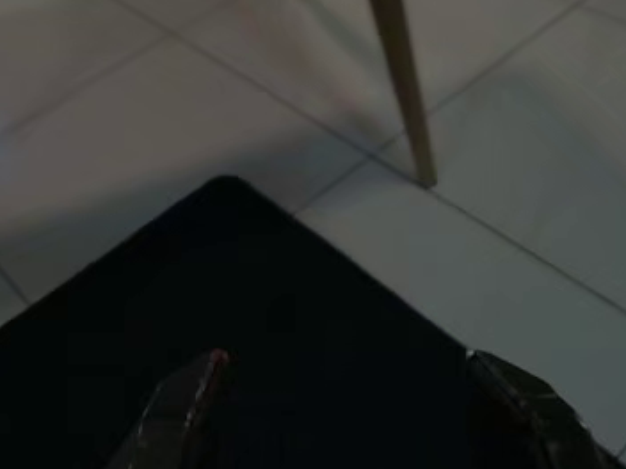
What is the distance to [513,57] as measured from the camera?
3.625 ft

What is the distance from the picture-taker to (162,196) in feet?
3.168

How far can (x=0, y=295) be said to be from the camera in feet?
2.853

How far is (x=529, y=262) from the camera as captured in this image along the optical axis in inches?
33.13

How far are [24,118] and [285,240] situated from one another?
0.512 meters

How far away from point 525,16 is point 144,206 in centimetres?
68.5

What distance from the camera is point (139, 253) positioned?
0.894 meters

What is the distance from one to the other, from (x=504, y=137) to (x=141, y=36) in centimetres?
65.0

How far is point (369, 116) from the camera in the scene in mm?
1042

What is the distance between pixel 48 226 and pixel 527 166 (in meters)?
0.641

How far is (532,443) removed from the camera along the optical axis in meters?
0.077

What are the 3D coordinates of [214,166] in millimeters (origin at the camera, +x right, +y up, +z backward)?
(-139, 95, -999)

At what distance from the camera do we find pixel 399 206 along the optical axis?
3.009ft

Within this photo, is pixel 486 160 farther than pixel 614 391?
Yes

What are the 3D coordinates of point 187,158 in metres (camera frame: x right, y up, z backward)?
(-0.179, 0.106, -1.013)

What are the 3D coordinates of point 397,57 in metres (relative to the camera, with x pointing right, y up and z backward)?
(0.094, 0.196, -0.810)

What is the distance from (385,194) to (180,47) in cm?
49.6

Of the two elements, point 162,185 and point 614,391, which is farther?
point 162,185

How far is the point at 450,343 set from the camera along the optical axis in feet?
2.540

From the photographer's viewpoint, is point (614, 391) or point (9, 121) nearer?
point (614, 391)

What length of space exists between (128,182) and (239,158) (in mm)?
157
